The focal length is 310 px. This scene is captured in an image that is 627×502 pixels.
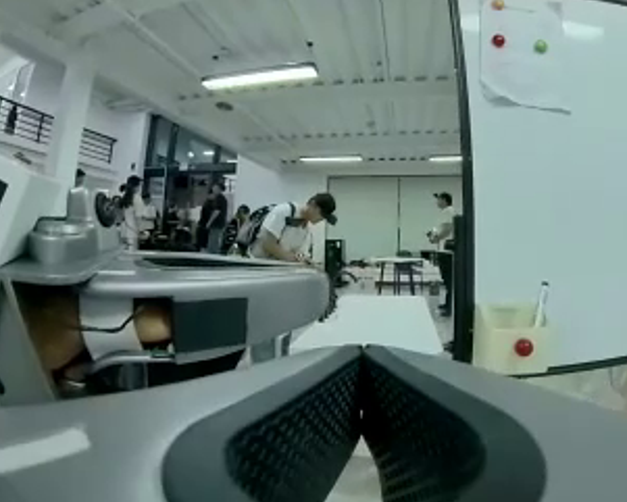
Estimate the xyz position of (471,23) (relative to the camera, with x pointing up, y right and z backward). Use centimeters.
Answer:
(47.4, 31.9, -49.7)

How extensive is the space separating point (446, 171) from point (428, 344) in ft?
9.00

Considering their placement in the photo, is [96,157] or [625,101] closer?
[625,101]

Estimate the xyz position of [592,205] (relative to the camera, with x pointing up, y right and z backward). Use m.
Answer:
(0.074, 0.536, -0.459)

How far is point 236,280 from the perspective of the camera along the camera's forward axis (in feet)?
0.42

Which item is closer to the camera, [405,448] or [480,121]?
[405,448]

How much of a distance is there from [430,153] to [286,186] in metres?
1.85

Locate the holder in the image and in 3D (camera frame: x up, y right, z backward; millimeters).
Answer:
(507, 338), at (-148, 298, -435)

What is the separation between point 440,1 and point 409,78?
1171mm

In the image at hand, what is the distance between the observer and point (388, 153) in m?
3.46

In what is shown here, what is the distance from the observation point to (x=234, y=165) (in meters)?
3.90

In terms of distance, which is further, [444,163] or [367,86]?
[444,163]

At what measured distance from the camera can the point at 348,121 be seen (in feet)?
11.12

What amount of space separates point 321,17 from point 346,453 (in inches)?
105.66

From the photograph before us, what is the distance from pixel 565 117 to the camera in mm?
461

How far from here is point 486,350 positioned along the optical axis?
458 millimetres

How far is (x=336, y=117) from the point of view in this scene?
340.4cm

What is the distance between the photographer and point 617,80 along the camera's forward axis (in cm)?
41.8
